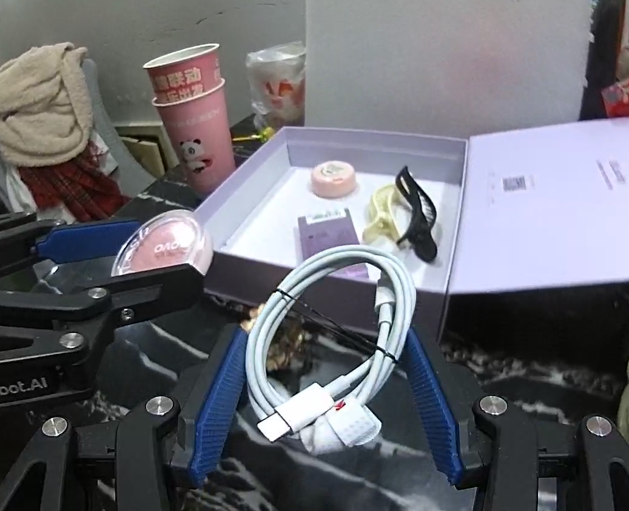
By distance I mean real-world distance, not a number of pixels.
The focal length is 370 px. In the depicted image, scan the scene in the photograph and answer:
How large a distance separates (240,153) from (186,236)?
397mm

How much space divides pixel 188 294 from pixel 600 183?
279mm

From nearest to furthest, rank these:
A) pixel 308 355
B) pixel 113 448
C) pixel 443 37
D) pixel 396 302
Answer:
pixel 113 448 → pixel 396 302 → pixel 308 355 → pixel 443 37

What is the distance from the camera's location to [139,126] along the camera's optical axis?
1041 mm

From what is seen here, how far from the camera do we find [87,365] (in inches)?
3.41

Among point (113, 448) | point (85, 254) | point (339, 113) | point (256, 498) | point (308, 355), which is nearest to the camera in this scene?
point (113, 448)

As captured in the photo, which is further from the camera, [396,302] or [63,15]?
[63,15]

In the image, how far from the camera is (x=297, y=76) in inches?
18.85

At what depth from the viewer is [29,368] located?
2.93 inches

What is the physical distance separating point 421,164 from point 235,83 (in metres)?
0.567

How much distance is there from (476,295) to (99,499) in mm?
282

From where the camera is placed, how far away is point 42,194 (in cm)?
75.8

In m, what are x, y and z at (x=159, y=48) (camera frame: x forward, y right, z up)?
(0.811, -0.414, 0.536)

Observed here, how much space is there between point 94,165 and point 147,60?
324 millimetres

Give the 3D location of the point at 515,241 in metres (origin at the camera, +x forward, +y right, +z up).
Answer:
(0.215, 0.129, 0.008)

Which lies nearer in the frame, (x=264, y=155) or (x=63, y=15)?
(x=264, y=155)

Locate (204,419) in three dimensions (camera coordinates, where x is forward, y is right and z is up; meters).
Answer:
(0.076, -0.025, -0.037)

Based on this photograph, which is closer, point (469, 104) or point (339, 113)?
point (469, 104)

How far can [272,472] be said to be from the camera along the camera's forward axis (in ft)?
0.660

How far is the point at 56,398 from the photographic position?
0.082 m

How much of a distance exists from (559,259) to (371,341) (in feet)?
0.467

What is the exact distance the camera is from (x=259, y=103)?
0.512 m

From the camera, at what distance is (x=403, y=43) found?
1.170ft
